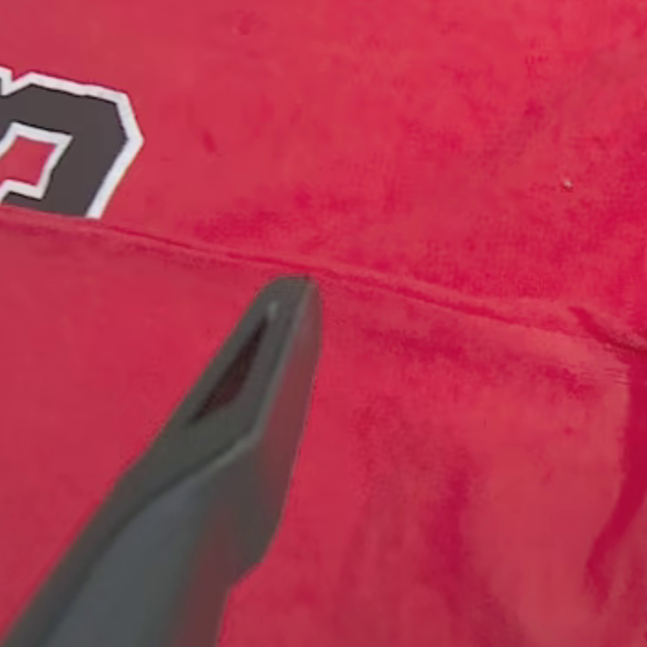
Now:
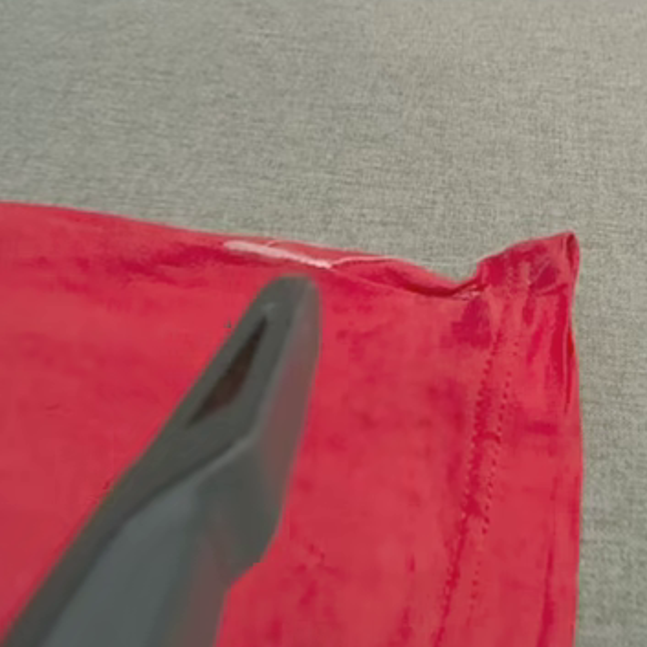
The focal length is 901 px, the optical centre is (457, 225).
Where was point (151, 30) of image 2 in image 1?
out of view
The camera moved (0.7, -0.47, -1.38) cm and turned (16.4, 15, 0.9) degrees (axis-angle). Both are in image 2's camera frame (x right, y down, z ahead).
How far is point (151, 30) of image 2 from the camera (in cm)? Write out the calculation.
Match in image 1: out of view, so can't triangulate
Depth by eye ≈ 31.8 cm
